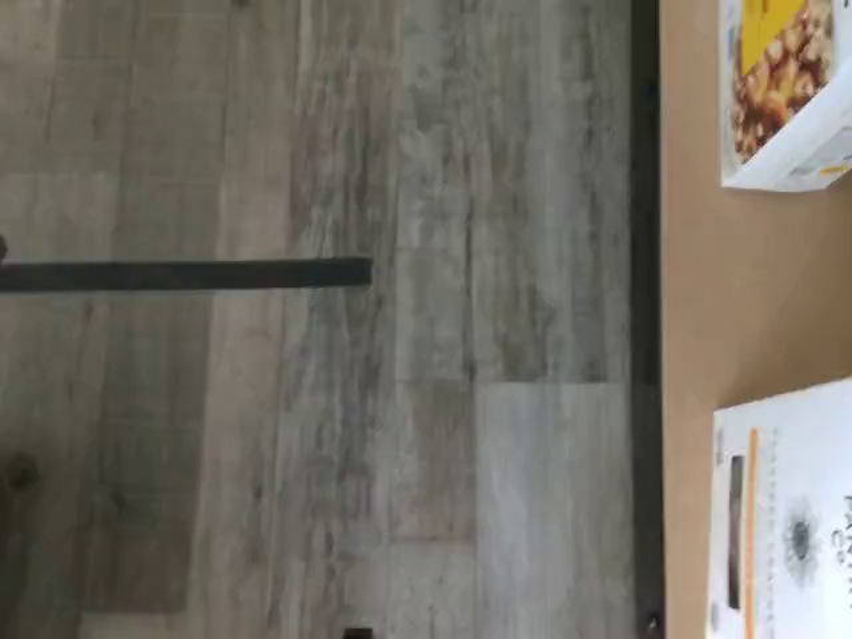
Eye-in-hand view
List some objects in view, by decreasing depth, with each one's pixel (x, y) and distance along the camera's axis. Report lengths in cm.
yellow white food box: [786, 65]; 36.3 cm
yellow white food box: [780, 554]; 32.5 cm

